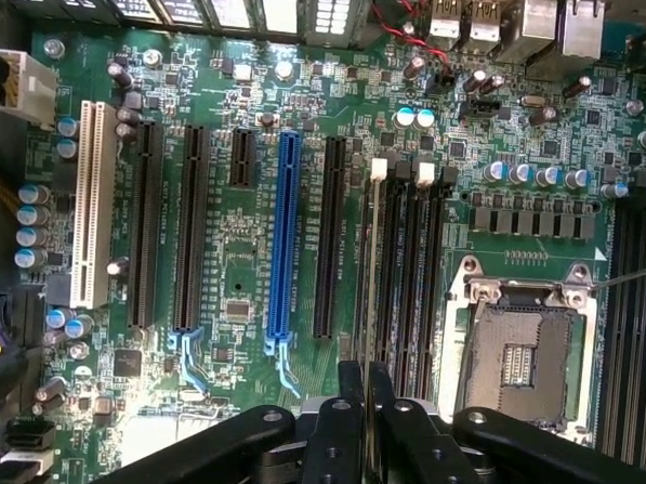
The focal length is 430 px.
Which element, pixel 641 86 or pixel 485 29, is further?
pixel 641 86

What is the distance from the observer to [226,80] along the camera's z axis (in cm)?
19.3

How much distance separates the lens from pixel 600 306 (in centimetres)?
20.5

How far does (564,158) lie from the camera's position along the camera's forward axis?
202 mm

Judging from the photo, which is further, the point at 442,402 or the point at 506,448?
the point at 442,402

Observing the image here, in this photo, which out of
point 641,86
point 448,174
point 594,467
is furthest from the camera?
point 641,86

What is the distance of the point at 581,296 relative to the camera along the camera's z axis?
19.8 cm

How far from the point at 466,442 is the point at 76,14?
0.216m

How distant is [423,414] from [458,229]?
4.47 inches

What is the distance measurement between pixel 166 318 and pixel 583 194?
206 millimetres

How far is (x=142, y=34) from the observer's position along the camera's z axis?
0.623ft

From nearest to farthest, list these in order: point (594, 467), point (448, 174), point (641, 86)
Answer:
1. point (594, 467)
2. point (448, 174)
3. point (641, 86)

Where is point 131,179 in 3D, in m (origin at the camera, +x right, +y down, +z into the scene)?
(-0.085, -0.028, 0.191)

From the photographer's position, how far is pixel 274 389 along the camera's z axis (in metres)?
0.197

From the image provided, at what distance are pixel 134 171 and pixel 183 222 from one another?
0.103 feet

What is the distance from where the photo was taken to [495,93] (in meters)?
0.199

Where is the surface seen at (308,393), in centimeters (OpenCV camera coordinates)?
(-0.7, 7.0, 19.7)

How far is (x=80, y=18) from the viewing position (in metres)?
0.186

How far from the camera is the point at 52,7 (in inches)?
6.96

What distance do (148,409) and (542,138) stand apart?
224mm

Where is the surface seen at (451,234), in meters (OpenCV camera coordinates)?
(0.061, -0.004, 0.200)

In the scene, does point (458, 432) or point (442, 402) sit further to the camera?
point (442, 402)

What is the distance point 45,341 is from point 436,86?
0.657 ft
